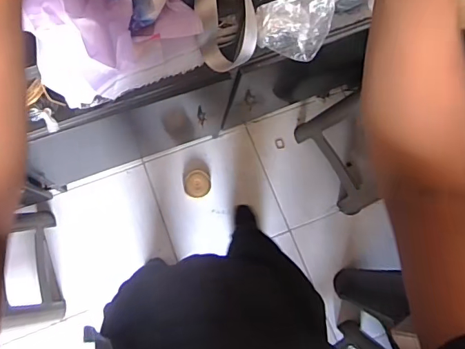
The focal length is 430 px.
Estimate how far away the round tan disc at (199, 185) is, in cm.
151.9
